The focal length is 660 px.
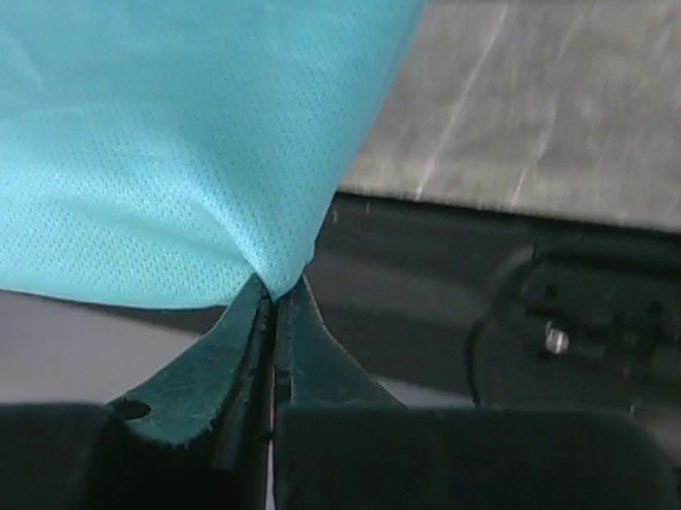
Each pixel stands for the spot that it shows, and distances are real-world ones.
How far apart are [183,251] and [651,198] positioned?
0.630 feet

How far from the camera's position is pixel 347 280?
33.8 cm

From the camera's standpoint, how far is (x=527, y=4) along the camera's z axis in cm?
22.9

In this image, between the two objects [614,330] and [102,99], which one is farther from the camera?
[614,330]

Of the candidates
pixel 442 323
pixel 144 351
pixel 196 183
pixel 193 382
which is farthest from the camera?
pixel 144 351

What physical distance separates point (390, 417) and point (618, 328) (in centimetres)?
28.3

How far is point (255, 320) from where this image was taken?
0.367 feet

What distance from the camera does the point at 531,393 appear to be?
0.335 metres

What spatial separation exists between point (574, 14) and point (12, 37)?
183 mm

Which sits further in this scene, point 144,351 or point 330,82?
point 144,351

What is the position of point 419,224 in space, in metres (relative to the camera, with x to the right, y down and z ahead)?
(0.036, -0.014, 0.304)

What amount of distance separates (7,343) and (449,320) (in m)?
0.387

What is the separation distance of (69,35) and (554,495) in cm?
17.9

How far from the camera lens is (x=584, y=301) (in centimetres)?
29.0

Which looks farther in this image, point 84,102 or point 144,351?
point 144,351

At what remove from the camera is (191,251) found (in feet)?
0.478

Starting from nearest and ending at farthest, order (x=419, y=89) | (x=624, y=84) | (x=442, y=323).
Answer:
(x=624, y=84), (x=419, y=89), (x=442, y=323)

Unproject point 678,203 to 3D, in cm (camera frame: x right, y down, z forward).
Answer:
(12.8, -2.0, 25.5)

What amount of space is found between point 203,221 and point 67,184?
0.128 ft

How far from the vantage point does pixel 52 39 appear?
175mm

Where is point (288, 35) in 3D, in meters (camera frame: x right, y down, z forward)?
(-0.012, -0.051, 0.150)

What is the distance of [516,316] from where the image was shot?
0.313 m

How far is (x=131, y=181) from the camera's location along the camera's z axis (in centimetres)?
14.6
